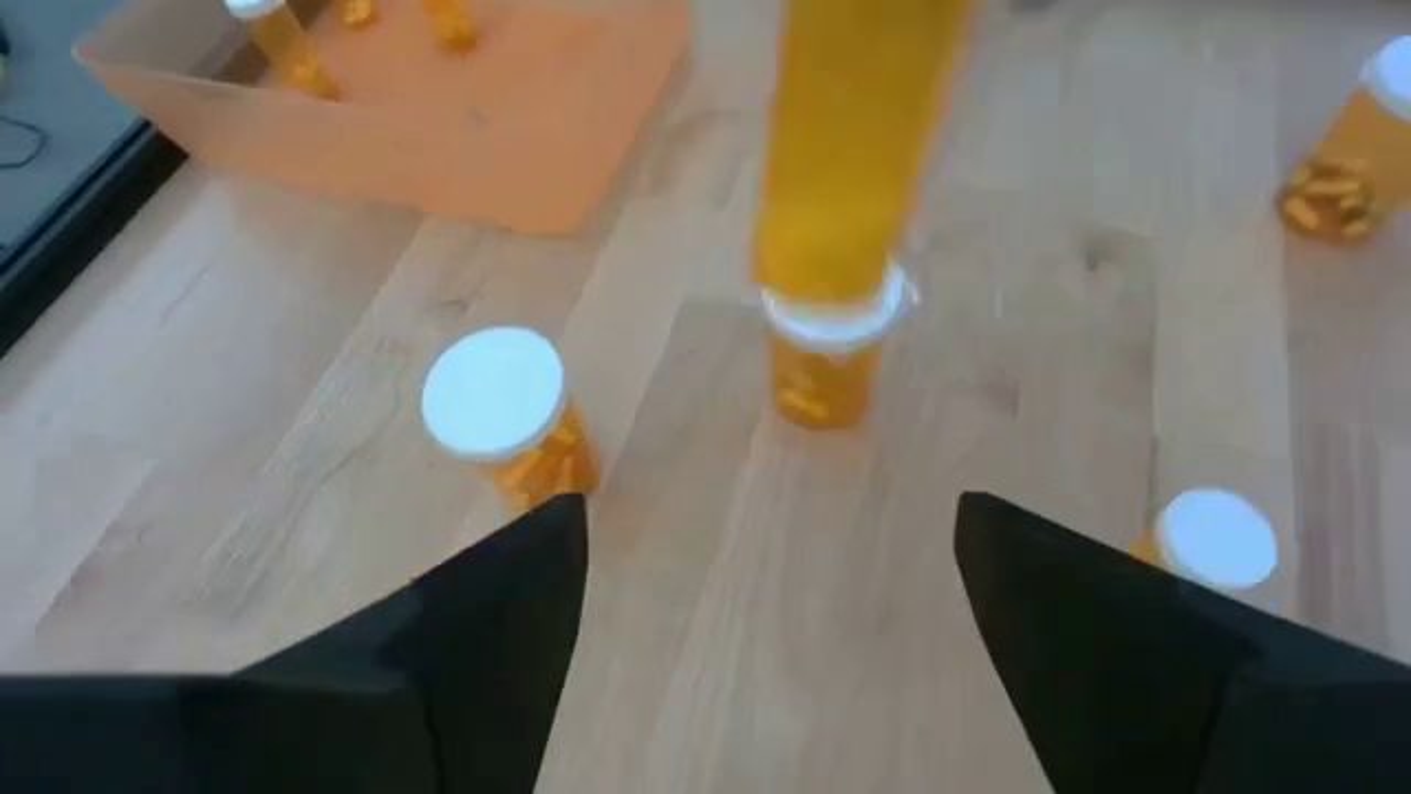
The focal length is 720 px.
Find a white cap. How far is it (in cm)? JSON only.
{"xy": [492, 393], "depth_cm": 21.6}
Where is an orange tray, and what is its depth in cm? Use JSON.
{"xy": [481, 133], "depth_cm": 28.2}
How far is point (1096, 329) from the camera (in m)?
0.283
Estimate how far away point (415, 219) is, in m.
0.346
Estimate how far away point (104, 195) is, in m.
0.352
